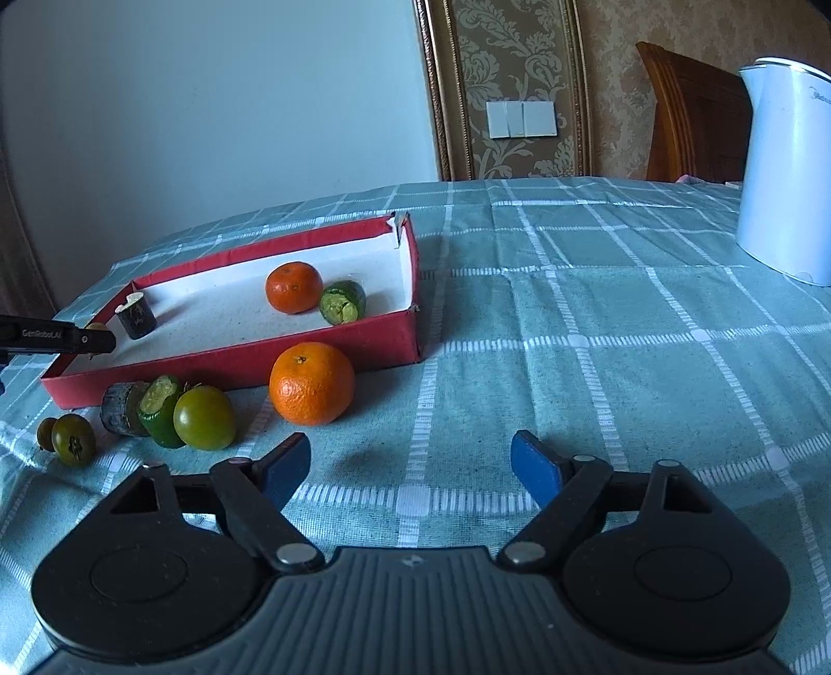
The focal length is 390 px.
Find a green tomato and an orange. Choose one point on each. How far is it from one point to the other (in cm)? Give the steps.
Green tomato: at (203, 416), depth: about 17.1 cm
Orange: at (312, 376), depth: about 17.6 cm
Difference across the image: about 6.1 cm
Depth difference = 17.6 - 17.1 = 0.5 cm
Straight-line distance = sqrt(difference across the image^2 + depth difference^2) = sqrt(6.1^2 + 0.5^2) = 6.1 cm
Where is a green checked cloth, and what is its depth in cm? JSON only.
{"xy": [604, 317], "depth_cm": 23.5}
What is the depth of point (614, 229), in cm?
36.7
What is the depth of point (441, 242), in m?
0.38
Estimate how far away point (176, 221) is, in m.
0.83
